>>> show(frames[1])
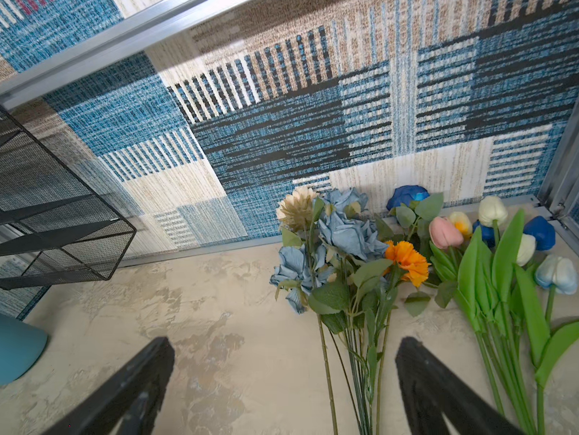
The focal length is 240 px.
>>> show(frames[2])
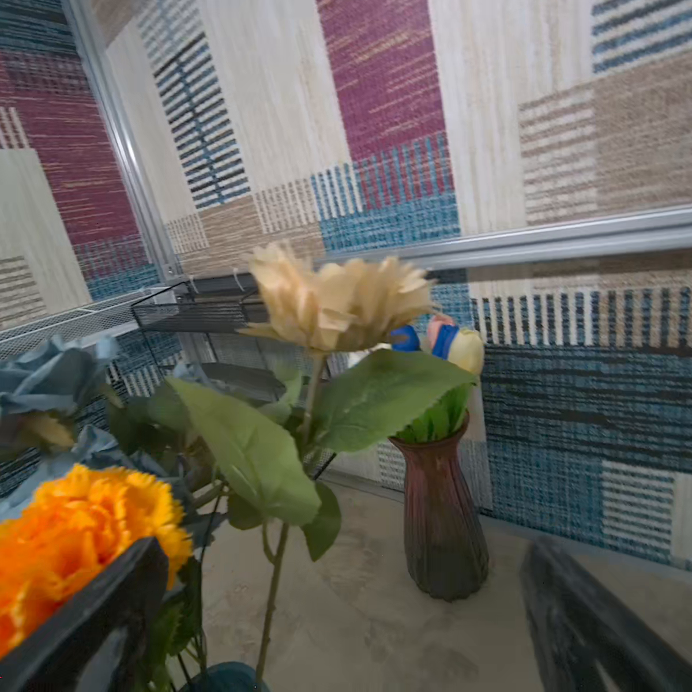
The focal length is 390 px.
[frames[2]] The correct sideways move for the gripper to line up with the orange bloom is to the left.
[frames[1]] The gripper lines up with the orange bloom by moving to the right.
